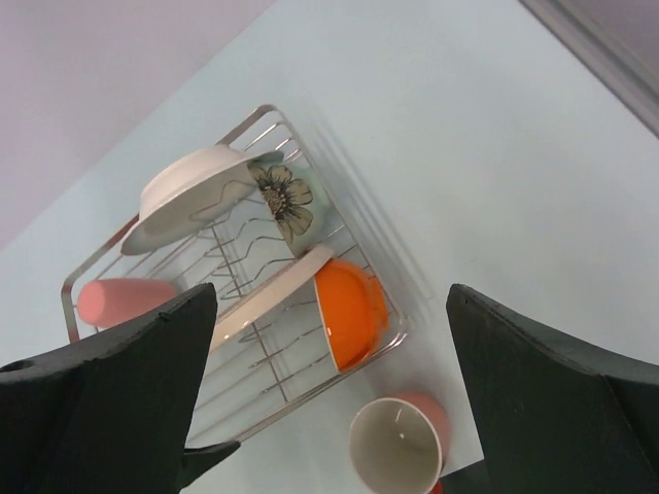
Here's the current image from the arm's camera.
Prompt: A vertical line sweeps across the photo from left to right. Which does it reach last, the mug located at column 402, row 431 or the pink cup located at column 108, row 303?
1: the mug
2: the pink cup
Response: 1: the mug

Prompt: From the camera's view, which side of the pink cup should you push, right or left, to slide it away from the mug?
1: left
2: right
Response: 2: right

